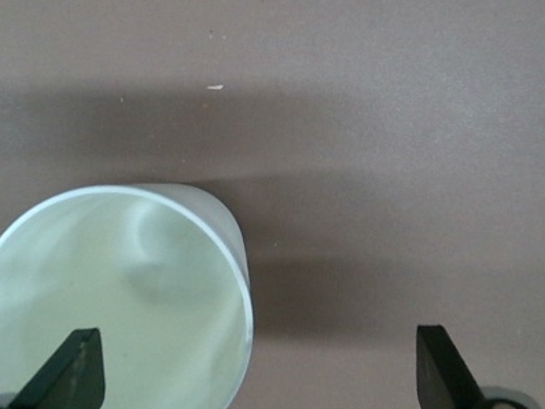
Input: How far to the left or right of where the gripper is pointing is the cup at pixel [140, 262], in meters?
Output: left 0.052 m
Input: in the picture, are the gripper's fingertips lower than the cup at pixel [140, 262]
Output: yes
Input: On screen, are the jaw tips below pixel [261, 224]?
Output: yes
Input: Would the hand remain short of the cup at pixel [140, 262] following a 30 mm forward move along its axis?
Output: yes
